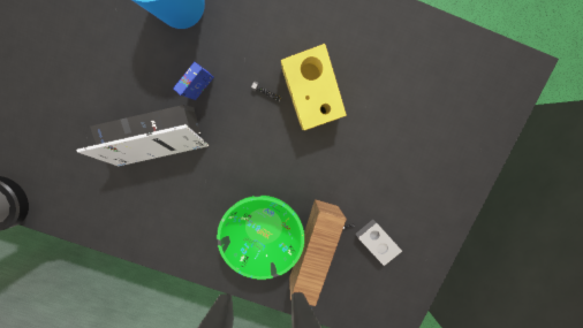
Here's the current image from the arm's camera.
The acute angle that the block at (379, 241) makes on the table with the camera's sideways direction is 47 deg.
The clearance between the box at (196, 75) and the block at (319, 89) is 0.105 metres.
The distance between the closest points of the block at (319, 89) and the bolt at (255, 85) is 0.015 metres.
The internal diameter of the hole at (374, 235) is 0.017 metres.
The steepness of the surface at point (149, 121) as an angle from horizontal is 0 deg.
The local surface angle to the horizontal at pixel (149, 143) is 69 deg.
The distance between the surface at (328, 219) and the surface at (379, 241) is 0.118 metres.
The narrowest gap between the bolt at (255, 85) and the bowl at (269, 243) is 0.147 metres.
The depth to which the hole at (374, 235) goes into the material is 0.011 metres.
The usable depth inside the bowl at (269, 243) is 0.056 metres.
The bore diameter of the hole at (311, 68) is 0.031 metres.
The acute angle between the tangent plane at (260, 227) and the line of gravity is 90 deg.
